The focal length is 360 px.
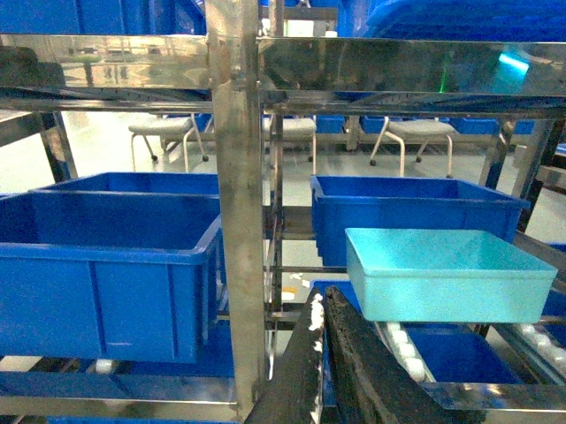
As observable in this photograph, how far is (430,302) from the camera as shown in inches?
23.50

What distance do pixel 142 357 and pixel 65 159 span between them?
0.851 m

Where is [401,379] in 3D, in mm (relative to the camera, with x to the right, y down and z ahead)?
(21, 30, 67)

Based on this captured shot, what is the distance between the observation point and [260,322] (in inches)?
14.96

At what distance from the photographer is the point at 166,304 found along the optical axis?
1.524 ft

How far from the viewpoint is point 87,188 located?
3.343ft

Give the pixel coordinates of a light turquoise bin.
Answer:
(447, 275)

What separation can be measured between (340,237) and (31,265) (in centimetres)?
59.0

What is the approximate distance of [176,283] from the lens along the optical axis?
1.498 feet

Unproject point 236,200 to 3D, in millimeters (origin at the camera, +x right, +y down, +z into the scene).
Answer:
(-46, -16, 313)

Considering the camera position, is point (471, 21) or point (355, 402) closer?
point (355, 402)

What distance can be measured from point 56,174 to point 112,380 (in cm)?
88.2

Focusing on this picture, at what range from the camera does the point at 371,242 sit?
81.2 centimetres

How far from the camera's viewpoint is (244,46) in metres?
0.256

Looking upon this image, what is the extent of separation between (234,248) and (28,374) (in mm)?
376

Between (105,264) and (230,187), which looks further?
(105,264)

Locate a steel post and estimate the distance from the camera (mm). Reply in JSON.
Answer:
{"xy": [237, 203], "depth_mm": 315}

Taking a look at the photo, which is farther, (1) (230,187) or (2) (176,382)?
(2) (176,382)

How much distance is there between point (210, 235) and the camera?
0.513 meters
